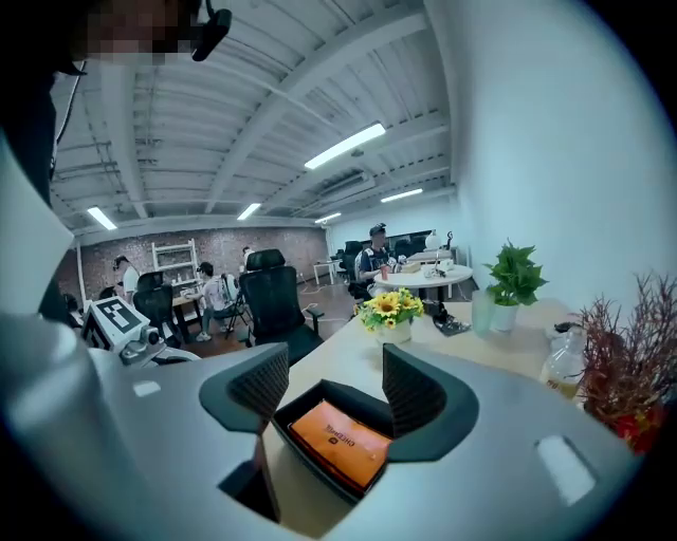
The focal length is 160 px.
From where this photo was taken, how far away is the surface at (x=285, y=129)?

191 cm

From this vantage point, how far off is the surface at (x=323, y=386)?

27 cm

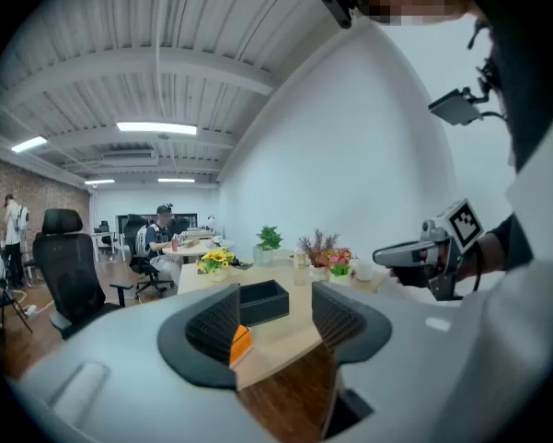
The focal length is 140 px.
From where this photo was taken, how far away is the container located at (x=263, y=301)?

41 cm

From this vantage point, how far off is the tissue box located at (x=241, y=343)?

27 cm

